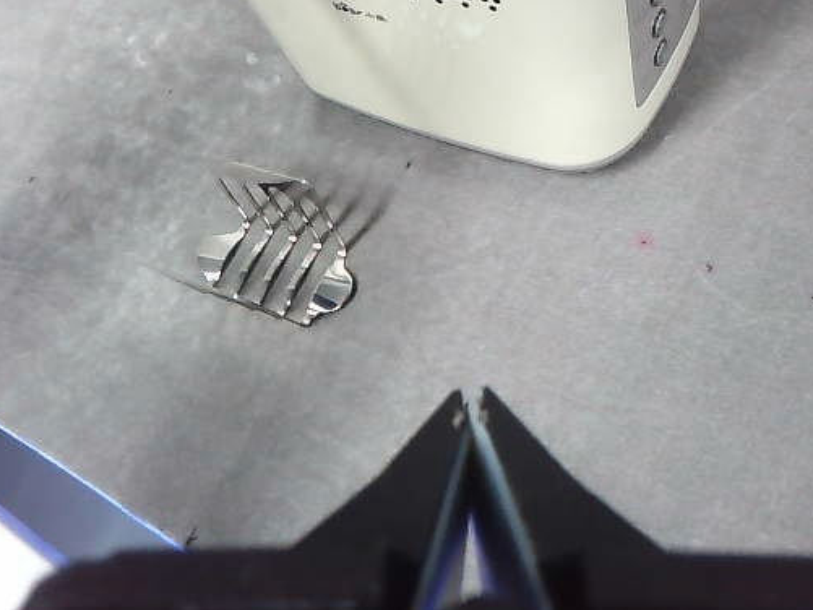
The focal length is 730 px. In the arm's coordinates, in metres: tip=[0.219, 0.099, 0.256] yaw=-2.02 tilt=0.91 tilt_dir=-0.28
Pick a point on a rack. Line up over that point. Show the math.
Rack: pixel (278, 245)
Where the gripper would land: (582, 601)
Offset right in the image ≈ -0.178 m
Offset up in the image ≈ 0.205 m
Image right, in the arm's axes = (cos(yaw), sin(yaw)) = (cos(-2.02), sin(-2.02)) = (-0.434, -0.901)
Image up, in the arm's axes = (-sin(yaw), cos(yaw)) = (0.901, -0.434)
Move = offset right × image right + offset up × image up = -0.178 × (-0.434, -0.901) + 0.205 × (0.901, -0.434) = (0.262, 0.071) m
New position = tip + move = (0.219, 0.099) + (0.262, 0.071) = (0.481, 0.170) m
Distance to move = √(0.262² + 0.071²) = 0.271 m
Lined up before the move (within 0.02 m)? 0.271 ≥ 0.02, so no
